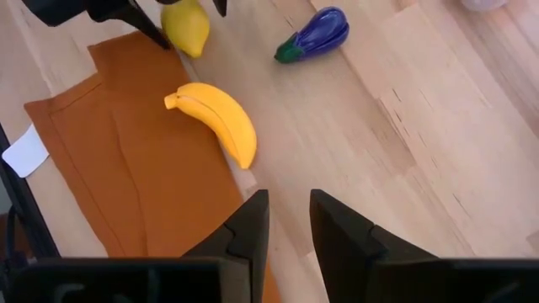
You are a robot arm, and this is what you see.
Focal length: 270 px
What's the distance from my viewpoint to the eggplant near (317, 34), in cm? 24.9 centimetres
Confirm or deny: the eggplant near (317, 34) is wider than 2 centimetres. Yep
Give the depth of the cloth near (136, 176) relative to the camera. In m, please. 0.259 metres
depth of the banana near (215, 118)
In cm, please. 24.3 centimetres
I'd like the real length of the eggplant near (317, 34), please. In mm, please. 66 millimetres
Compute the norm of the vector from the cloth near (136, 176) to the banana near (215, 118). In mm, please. 97 millimetres
